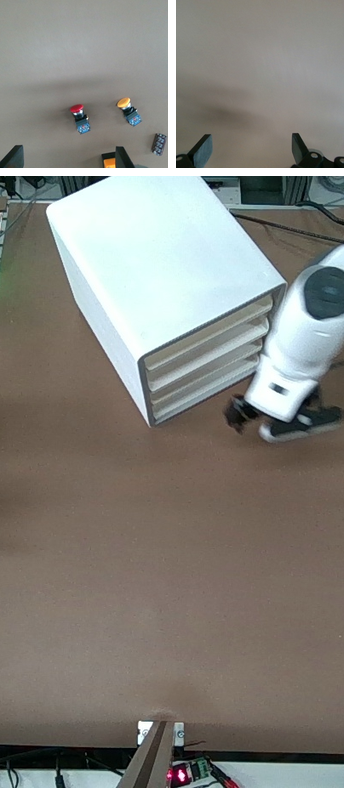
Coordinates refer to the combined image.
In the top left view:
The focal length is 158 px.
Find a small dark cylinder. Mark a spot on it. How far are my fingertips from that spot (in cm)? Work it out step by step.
Where the fingertips would meet: pixel (71, 150), depth: about 16.4 cm
Small dark cylinder: pixel (159, 144), depth: about 47.5 cm
Forward = object depth - fingertip depth = 47.5 - 16.4 = 31.1 cm
Right of the fingertips: about 24.9 cm
Down from the fingertips: about 9.6 cm
Straight-line distance = sqrt(forward^2 + right^2 + down^2) = sqrt(31.1^2 + 24.9^2 + 9.6^2) = 41.0 cm
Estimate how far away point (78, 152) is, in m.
0.482
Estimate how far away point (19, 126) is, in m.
0.451
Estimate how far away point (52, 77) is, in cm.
43.6
